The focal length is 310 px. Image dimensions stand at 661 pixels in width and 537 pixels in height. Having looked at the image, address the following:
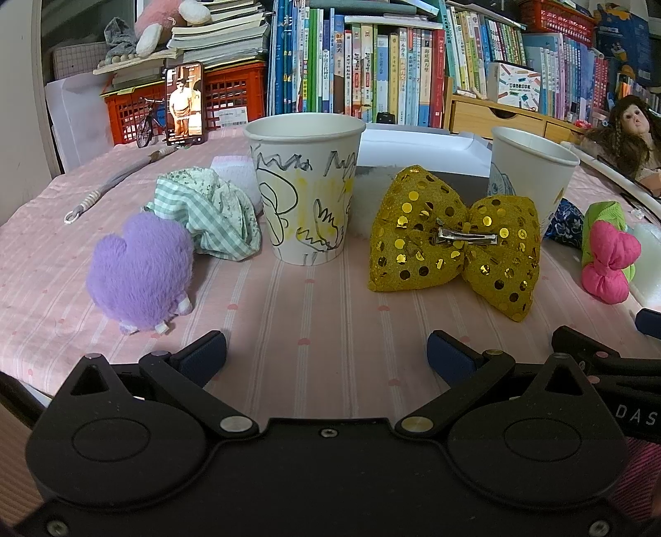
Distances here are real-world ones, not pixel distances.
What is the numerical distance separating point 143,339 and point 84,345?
0.149 feet

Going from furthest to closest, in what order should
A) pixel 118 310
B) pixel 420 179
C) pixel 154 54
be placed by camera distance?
pixel 154 54
pixel 420 179
pixel 118 310

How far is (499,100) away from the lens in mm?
526

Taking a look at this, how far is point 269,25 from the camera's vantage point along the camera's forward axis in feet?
1.50

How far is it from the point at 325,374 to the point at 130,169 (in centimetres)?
42.5

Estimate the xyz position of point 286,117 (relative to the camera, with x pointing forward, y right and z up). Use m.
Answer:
(0.202, -0.030, 0.101)

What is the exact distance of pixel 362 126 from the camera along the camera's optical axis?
6.61 inches

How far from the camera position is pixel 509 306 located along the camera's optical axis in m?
0.16

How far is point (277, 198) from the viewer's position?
6.97 inches

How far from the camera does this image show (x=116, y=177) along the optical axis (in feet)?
1.15

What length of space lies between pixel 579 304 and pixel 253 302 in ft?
0.75

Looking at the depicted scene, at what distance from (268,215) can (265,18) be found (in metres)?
0.50

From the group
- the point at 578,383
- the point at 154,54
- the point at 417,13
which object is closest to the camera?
the point at 578,383

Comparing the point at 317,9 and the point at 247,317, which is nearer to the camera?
the point at 247,317

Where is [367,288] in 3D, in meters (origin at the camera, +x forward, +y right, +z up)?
(0.189, 0.023, -0.018)

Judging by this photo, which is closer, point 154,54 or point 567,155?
point 567,155

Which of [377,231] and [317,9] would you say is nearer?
[377,231]

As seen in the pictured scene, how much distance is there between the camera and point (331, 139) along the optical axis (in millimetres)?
153

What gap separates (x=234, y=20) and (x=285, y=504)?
0.64 m

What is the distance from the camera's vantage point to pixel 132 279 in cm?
14.4

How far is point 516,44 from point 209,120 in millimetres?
719

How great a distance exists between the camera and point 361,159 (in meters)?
0.38

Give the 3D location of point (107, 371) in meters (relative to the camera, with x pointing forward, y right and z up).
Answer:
(0.070, -0.066, -0.033)
